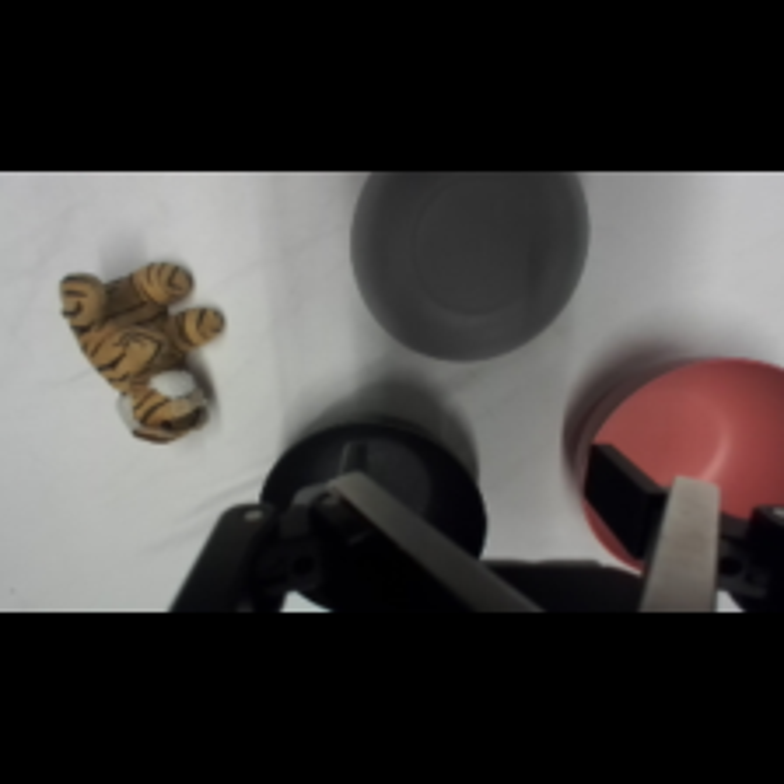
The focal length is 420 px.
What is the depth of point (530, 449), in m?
0.369
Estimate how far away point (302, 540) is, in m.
0.104
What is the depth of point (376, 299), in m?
0.295
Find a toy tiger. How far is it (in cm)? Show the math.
Pixel: (145, 348)
Edges: (119, 277), (206, 421)
Span in pixels = sqrt((206 - 119)**2 + (421 - 277)**2) = 168 px
True span ~ 12.5 cm
Depth = focal length * true span / span in pixels = 420 * 12.5 / 168 = 31.2 cm
